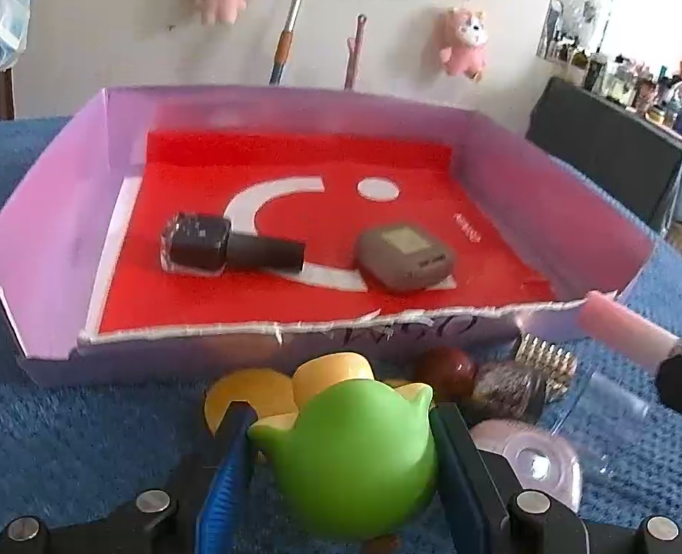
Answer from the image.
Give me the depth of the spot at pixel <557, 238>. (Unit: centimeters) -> 29.4
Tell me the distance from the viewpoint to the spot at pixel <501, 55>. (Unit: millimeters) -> 1386
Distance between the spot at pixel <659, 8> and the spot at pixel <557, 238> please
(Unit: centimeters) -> 197.9
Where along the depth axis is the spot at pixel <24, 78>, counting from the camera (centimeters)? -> 106.9
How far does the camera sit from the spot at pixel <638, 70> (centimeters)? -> 135.0
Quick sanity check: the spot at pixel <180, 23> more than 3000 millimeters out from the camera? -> No.
